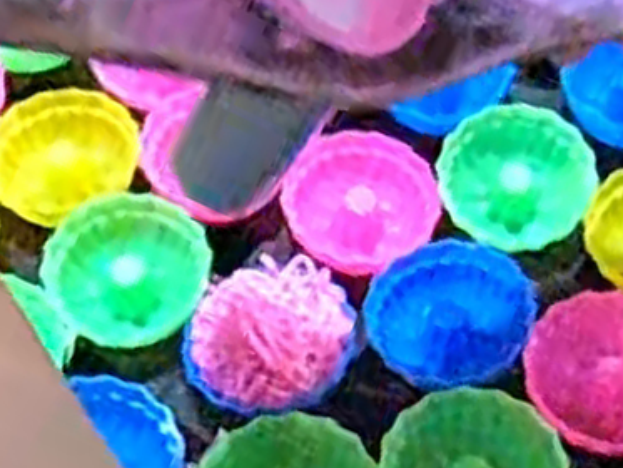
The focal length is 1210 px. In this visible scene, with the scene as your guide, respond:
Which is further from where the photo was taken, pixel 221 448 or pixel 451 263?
pixel 451 263

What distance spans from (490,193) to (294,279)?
0.102 metres

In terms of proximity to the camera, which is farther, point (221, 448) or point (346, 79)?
point (221, 448)

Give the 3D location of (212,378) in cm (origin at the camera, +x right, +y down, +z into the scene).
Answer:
(-3.5, 5.1, 43.0)

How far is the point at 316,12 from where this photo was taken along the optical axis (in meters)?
0.292

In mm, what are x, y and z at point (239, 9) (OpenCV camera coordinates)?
(-17, -52, 282)

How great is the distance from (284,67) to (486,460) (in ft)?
0.593

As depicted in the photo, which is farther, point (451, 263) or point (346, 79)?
point (451, 263)

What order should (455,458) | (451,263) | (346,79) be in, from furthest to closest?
(451,263) > (455,458) > (346,79)

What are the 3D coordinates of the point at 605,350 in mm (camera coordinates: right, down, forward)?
(107, 42, 438)

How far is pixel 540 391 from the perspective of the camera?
0.443 meters

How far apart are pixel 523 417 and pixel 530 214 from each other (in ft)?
0.364

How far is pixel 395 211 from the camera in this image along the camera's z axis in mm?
496

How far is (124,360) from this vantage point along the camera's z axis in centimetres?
45.3

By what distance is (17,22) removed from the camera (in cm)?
25.9

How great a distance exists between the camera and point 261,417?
416 mm

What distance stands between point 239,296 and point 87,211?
7.3cm

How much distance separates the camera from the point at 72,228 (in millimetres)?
469

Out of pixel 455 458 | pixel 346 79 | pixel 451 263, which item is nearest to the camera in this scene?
pixel 346 79

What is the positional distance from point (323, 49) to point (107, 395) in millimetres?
181

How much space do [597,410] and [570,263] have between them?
2.43 inches

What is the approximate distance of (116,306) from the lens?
472mm

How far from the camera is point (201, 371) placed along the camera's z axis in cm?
43.3
